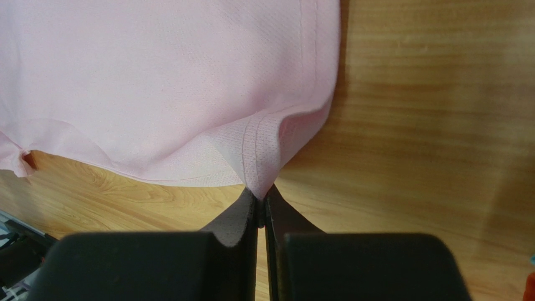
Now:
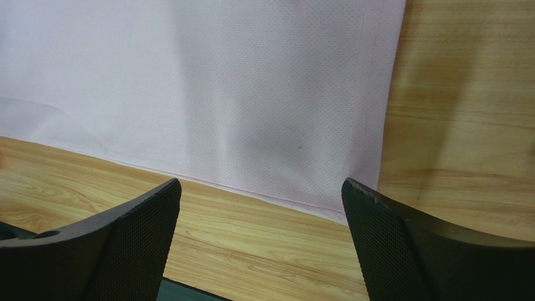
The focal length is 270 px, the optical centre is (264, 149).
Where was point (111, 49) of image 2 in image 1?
[119, 122]
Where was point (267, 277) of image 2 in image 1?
out of view
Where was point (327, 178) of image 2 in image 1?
hidden
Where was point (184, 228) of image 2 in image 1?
hidden
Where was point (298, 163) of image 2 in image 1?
hidden
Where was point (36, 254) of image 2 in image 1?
on the gripper
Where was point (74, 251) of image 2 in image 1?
on the gripper
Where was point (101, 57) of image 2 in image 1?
[112, 127]
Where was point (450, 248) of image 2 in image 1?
on the gripper
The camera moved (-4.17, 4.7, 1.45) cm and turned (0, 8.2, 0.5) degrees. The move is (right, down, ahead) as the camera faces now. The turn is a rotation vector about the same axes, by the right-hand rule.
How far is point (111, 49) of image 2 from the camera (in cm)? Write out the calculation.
Match in image 1: (119, 122)
Lens distortion: small
Without the rotation = (119, 122) rotated by (0, -8.2, -0.5) degrees = (64, 121)
Parallax in y = 121 − 49 = 72 px
Pixels from centre = 121 − 149 = -28 px
Depth = (focal length × move down − pixels from centre × move ahead) / parallax = (270 × 4.7 − (-28) × 1.45) / 72 = (1269 − (-40.6)) / 72 = 1309.6 / 72 = 18.2 cm
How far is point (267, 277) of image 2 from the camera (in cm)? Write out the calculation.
Match in image 1: out of view, so can't triangulate
Depth by eye ≈ 22.2 cm
